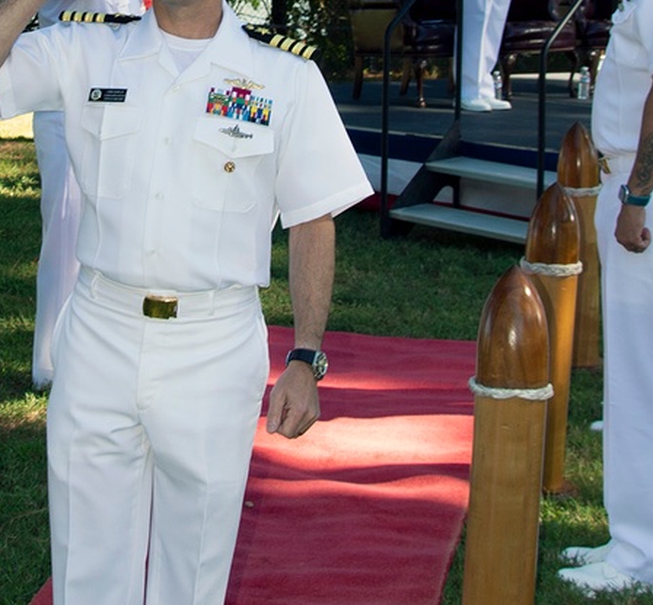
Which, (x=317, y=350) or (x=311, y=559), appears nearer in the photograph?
(x=317, y=350)

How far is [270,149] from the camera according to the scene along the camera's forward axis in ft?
11.3

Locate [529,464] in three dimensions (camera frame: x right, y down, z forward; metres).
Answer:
(0.56, 0.45, 4.47)

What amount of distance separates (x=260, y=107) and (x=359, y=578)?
2398mm

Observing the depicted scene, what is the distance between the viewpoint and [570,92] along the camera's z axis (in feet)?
47.8

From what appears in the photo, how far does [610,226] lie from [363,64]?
9.63 meters

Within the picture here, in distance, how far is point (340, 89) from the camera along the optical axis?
50.6 ft

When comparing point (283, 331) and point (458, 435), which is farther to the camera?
point (283, 331)

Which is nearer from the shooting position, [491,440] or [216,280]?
[216,280]

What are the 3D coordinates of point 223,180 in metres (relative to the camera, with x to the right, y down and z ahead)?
(-0.22, -0.26, 3.39)

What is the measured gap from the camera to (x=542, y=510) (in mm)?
6174

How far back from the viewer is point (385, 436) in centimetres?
700

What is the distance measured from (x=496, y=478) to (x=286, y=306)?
5.28 meters

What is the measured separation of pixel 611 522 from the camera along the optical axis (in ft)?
17.9

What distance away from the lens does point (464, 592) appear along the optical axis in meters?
4.55

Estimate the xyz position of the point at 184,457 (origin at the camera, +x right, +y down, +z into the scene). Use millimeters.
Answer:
(-306, 333, 3382)

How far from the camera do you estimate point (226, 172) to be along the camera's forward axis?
3385 millimetres

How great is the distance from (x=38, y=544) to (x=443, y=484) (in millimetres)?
1699

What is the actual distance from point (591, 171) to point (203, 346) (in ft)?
15.9

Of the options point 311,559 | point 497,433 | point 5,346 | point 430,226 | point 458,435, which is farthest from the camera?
point 430,226

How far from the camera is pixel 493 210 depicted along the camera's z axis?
1118 centimetres

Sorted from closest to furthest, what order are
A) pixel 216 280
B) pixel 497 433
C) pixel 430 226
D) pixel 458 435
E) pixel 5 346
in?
pixel 216 280, pixel 497 433, pixel 458 435, pixel 5 346, pixel 430 226

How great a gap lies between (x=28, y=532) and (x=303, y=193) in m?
2.66
